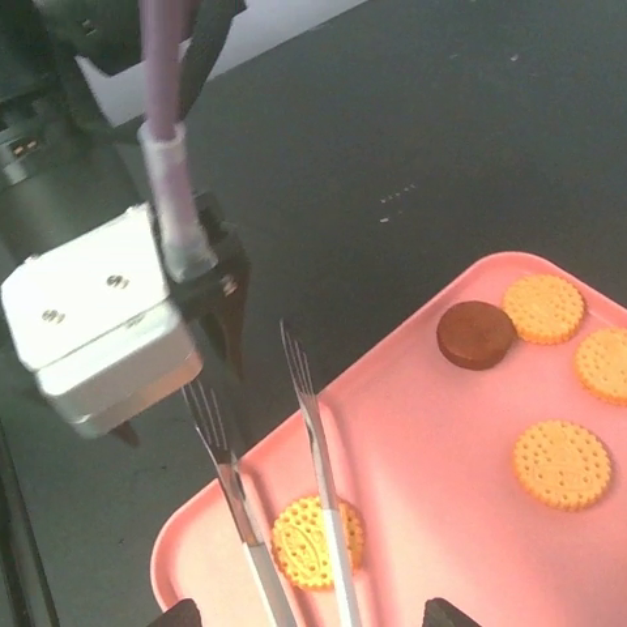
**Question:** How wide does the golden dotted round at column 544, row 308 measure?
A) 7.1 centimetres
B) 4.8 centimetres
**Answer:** B

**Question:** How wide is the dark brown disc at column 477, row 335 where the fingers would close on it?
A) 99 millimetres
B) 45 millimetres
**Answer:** B

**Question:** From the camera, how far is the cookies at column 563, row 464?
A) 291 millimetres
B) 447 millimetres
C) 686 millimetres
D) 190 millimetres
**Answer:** A

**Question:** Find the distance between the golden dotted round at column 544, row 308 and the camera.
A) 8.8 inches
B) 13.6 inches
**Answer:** B

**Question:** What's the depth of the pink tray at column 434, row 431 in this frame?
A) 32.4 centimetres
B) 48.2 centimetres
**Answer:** A

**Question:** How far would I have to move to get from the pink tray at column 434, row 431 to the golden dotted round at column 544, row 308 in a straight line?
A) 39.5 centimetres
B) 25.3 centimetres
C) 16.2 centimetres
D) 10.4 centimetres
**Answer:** D

